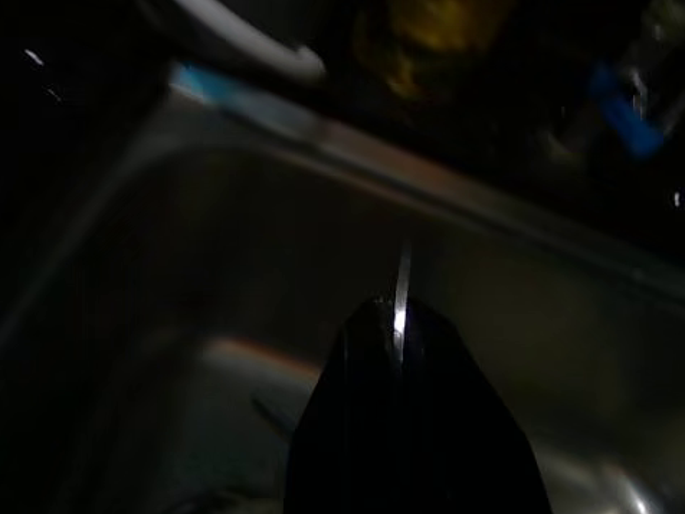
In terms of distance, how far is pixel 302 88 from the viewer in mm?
333

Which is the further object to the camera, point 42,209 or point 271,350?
point 271,350

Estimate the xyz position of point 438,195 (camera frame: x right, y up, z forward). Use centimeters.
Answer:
(5.8, 3.8, 35.1)

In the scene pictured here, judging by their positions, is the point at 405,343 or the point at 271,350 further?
the point at 271,350

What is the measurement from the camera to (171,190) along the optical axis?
0.298 metres

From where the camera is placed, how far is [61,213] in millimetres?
217

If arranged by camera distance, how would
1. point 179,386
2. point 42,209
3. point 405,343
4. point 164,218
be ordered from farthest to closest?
point 179,386 > point 164,218 > point 42,209 > point 405,343

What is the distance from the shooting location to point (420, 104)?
0.366m

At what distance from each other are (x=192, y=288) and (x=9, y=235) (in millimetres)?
184

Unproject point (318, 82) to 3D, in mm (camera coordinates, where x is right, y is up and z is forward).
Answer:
(-14, 102, 339)

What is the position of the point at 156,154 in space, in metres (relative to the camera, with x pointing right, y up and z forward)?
(-0.089, 0.049, 0.277)

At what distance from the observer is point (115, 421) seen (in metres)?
0.362

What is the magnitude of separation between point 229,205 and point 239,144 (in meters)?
0.038

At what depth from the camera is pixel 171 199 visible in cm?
30.2

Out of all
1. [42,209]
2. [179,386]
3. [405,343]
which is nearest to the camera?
[405,343]

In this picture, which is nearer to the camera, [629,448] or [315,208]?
[315,208]

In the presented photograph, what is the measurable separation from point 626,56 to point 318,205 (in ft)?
0.688

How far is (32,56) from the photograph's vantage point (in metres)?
0.246

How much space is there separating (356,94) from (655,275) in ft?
0.752

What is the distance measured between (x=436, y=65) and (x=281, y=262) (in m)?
0.158

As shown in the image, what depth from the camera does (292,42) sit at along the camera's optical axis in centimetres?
30.2

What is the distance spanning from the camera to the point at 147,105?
0.913 feet

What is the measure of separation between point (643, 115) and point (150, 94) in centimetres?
27.2
